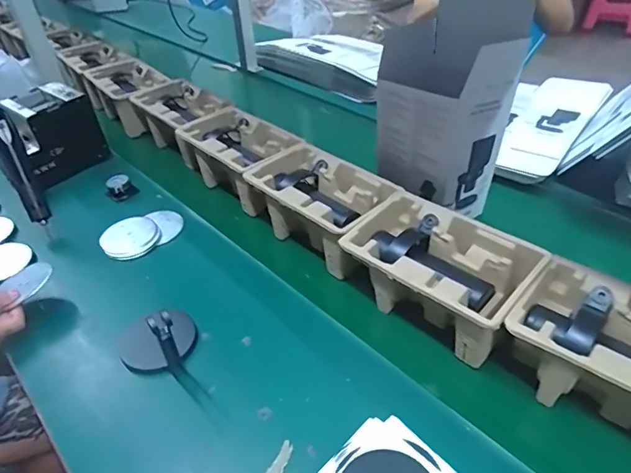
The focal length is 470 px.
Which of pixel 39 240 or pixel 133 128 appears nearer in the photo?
pixel 39 240

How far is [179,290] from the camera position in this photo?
69.4 cm

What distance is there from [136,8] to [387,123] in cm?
191.8

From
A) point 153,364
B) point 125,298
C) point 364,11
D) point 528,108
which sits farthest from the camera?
point 364,11

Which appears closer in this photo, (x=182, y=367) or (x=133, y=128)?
(x=182, y=367)

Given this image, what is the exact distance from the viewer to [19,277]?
70.4cm

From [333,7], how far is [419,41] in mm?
1782

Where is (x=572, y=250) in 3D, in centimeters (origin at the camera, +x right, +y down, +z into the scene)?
(47.8, 2.6, 86.6)

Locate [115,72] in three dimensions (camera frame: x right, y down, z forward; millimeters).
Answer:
(-515, -422, 1198)

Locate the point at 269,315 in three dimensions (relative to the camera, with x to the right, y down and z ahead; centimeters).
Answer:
(-6.5, 11.0, 65.4)

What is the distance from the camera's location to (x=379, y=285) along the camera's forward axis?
630mm

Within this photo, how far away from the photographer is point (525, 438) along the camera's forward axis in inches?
22.67

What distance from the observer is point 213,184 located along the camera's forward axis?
92.9cm

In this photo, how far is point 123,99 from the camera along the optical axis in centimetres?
103.3

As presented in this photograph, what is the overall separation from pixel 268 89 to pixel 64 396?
1.178m

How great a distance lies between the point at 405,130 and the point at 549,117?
0.483 meters

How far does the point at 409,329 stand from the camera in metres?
0.659

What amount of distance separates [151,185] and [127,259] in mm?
208

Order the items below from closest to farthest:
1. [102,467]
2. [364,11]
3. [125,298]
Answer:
[102,467] → [125,298] → [364,11]

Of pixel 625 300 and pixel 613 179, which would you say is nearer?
pixel 625 300

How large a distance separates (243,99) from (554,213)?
1059 millimetres

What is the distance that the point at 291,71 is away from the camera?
1.421m

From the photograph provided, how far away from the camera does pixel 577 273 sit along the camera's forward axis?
0.555 metres
